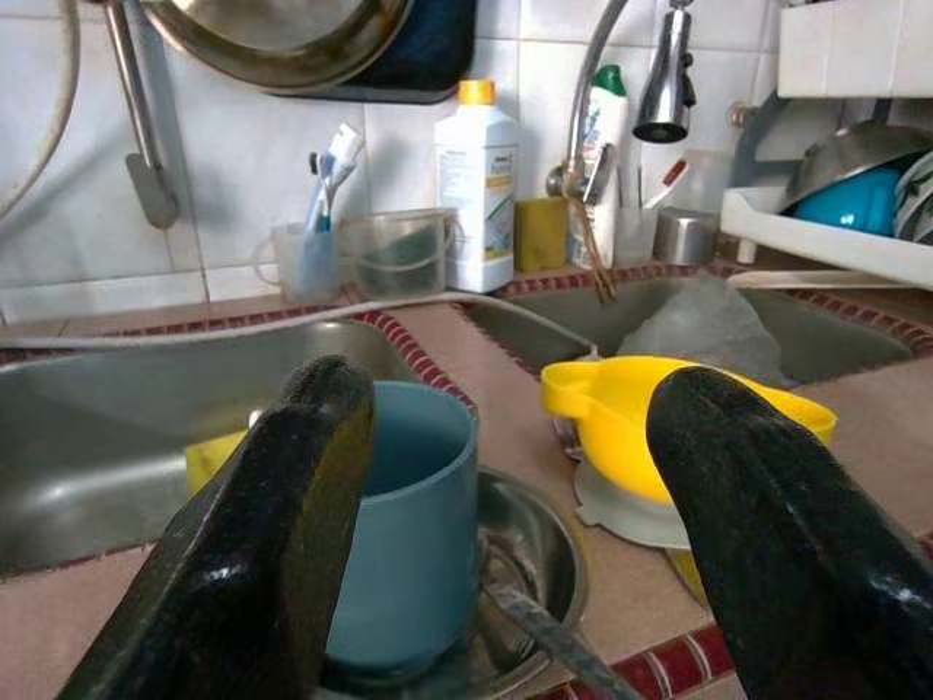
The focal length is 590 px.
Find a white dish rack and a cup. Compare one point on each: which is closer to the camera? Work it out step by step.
White dish rack: pixel (752, 219), depth: about 75.9 cm
Cup: pixel (309, 269), depth: about 62.9 cm
Comparison: 62.9 < 75.9
Closer: cup
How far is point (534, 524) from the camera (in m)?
0.285
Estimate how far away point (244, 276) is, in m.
0.668
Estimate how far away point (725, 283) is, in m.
0.731
